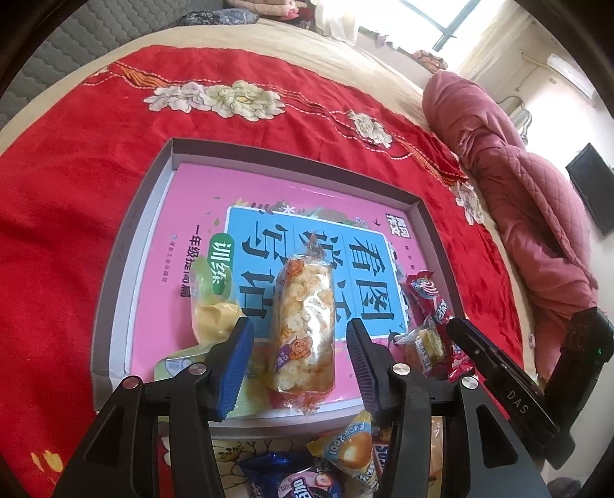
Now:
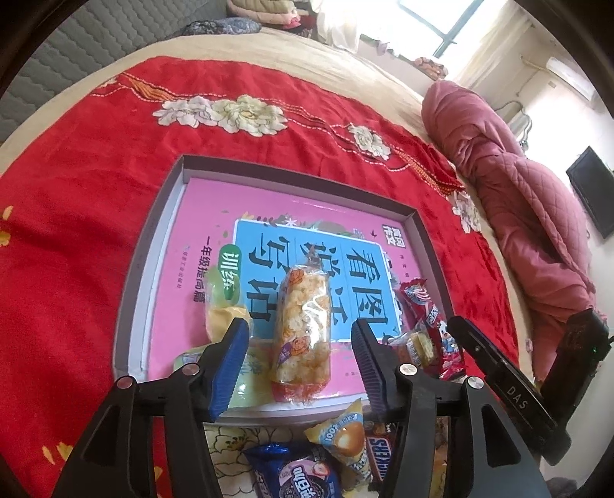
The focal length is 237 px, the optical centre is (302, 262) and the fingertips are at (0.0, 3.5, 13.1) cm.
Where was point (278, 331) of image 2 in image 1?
[275, 330]
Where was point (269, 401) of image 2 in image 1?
[266, 408]
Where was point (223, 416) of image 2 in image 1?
[217, 426]
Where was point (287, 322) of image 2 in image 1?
[285, 320]
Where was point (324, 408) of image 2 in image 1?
[326, 415]
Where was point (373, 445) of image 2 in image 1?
[379, 452]
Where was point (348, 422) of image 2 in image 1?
[355, 433]
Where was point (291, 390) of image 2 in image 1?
[290, 398]
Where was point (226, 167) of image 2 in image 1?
[219, 151]
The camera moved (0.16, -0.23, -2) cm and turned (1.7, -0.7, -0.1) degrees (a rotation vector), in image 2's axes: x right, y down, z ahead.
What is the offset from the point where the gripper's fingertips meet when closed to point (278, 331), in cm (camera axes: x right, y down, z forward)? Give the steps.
Same point in image 1: (275, 330)
Lens distortion: small
Without the rotation = (275, 330) rotated by (-1.7, 0.7, 0.1) degrees = (278, 338)
Disparity in y = 338 − 331 = 7 px, too small to triangulate
Estimated depth ≈ 14.7 cm
Right of the camera = (x − centre x) × depth ÷ focal length = (278 − 302) × 14.7 ÷ 237 = -1.5 cm
Down from the camera = (y − centre y) × depth ÷ focal length = (331 − 262) × 14.7 ÷ 237 = 4.3 cm
Offset = (right, down, depth) − fingertips = (-1.5, 4.3, 14.7) − (0.0, 3.5, 13.1) = (-1.5, 0.8, 1.6) cm
Between the fingers? maybe
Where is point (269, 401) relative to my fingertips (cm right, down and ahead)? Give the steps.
Same point in image 1: (266, 408)
Lens distortion: large, but it has little effect on this depth
Without the rotation = (266, 408) rotated by (-1.7, 0.7, 0.1) degrees = (268, 418)
Disparity in y = 418 − 401 = 17 px
Pixels from centre = 418 − 262 = 156 px
Depth = (focal length × move down − pixels from centre × move ahead) ÷ disparity = (237 × (-0.23) − 156 × (-2)) ÷ 17 = (-54.51 − (-312)) ÷ 17 = 257.49 ÷ 17 = 15.1 cm
Right of the camera ≈ -2.4 cm
Down from the camera ≈ 10.1 cm
Offset = (right, down, depth) − fingertips = (-2.4, 10.1, 15.1) − (0.0, 3.5, 13.1) = (-2.4, 6.6, 2.0) cm
Between the fingers? no
